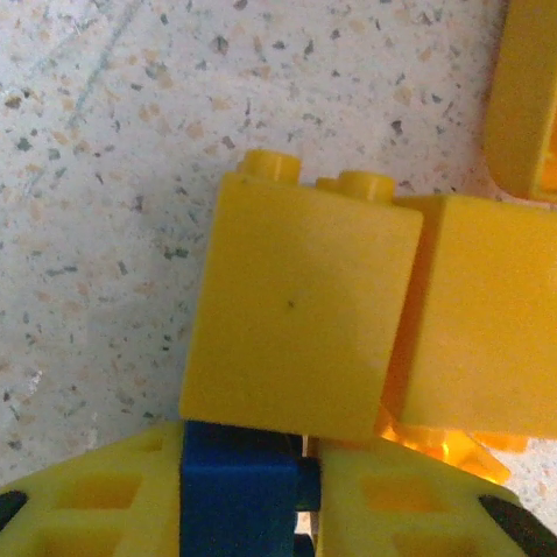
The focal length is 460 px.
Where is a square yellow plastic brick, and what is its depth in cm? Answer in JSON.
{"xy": [508, 291], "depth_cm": 7.2}
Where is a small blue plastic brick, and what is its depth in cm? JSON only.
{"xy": [247, 478], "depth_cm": 7.3}
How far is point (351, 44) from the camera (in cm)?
9.4
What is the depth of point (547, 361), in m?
0.074
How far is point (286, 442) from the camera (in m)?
0.078
